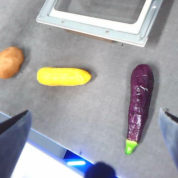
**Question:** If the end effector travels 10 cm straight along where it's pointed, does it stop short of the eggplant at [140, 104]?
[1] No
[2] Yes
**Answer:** 2

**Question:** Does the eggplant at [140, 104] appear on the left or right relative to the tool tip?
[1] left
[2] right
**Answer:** 2

